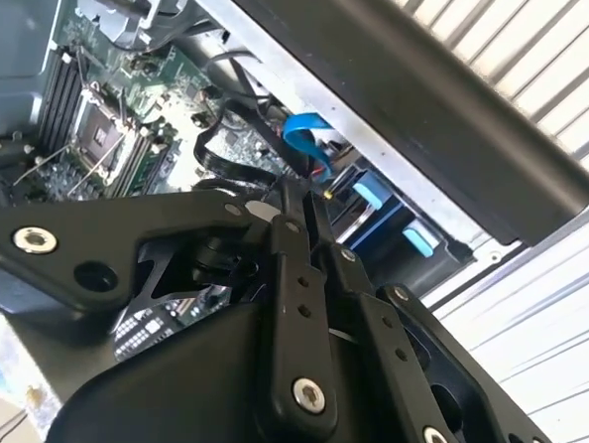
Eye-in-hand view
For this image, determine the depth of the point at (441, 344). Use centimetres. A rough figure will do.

10 centimetres

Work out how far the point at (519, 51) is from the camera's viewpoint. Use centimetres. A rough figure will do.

27 centimetres

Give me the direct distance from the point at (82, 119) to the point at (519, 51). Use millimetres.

423 millimetres

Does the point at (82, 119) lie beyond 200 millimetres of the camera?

Yes

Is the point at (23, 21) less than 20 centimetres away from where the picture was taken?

No

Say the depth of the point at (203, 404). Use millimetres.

63 millimetres

